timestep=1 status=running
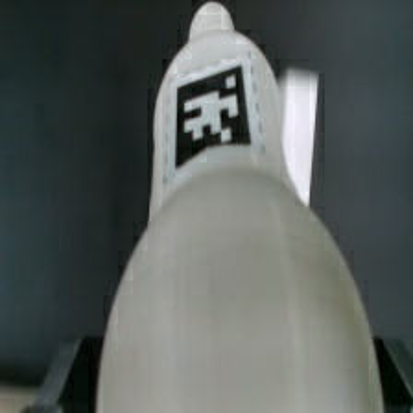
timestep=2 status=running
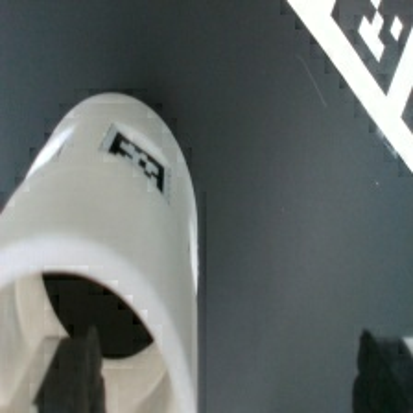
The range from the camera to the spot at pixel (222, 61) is 16.7 centimeters.
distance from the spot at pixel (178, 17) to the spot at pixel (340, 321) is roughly 15.3 centimeters
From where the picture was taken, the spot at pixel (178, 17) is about 16.0 centimeters away.
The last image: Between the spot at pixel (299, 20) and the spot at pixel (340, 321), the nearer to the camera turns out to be the spot at pixel (299, 20).
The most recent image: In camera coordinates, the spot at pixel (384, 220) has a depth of 19.9 centimeters.
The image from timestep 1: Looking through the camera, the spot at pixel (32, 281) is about 21.0 centimeters away.
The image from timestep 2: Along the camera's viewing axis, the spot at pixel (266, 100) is 17.6 centimeters out.
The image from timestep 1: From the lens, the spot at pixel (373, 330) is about 23.1 centimeters away.
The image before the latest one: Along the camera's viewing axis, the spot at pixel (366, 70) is 23.0 centimeters out.
